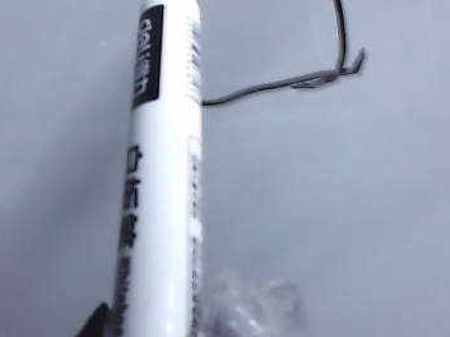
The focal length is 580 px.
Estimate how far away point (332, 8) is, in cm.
20.6
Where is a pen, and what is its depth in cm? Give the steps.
Location: (159, 169)
Opposite edges: (126, 169), (199, 176)
Size in the image = sqrt((199 - 126)**2 + (176 - 169)**2) = 73 px
Physical size ~ 1.4 cm
Distance = focal length * physical size / size in the image = 580 * 1.4 / 73 = 11.1 cm
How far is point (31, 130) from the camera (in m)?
0.282
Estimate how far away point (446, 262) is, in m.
0.252
